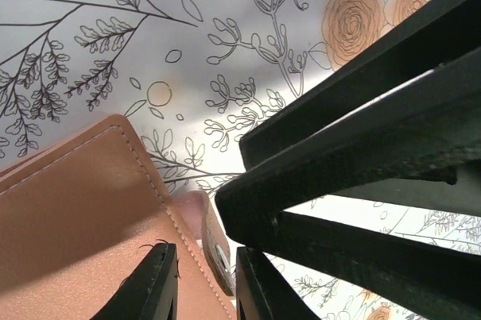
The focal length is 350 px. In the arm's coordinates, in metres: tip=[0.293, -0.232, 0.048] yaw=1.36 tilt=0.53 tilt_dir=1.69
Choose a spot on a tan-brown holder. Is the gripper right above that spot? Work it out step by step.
Tan-brown holder: at (16, 256)
Going straight down, the gripper lands at: (176, 226)
Gap right in the image ≈ -0.047 m
Gap up in the image ≈ 0.004 m
Image right, in the arm's axes = (cos(yaw), sin(yaw)) = (cos(1.36), sin(1.36)) = (0.209, 0.978)
Image up, in the arm's axes = (-sin(yaw), cos(yaw)) = (-0.978, 0.209)
Move = gap right × image right + gap up × image up = -0.047 × (0.209, 0.978) + 0.004 × (-0.978, 0.209) = (-0.014, -0.045) m
Goal = tip + move = (0.293, -0.232) + (-0.014, -0.045) = (0.279, -0.277) m
Length of the move = √((-0.014)² + (-0.045)²) = 0.047 m
Lined up (within 0.02 m)? 0.047 ≥ 0.02, so no
